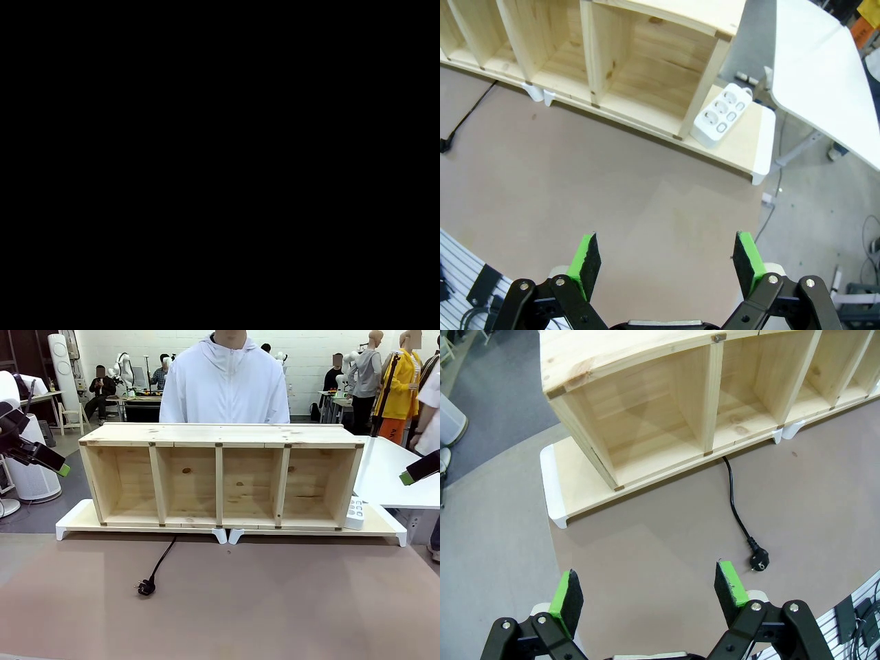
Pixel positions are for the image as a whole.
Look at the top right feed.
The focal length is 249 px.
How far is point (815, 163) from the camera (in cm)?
176.9
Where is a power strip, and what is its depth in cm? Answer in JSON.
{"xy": [721, 113], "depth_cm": 52.8}
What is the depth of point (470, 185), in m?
0.47
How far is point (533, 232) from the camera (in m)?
0.46
